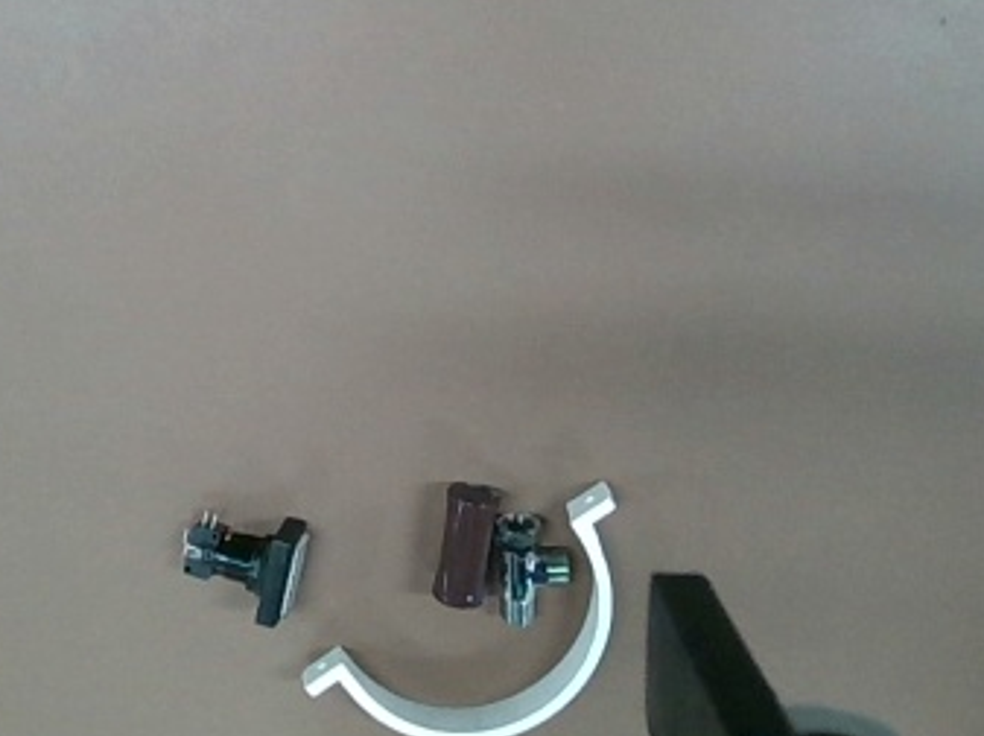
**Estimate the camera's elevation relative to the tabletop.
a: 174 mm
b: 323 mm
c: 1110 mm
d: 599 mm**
d

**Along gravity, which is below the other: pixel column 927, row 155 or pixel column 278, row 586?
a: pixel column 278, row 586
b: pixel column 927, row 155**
b

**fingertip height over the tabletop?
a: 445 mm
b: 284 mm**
a

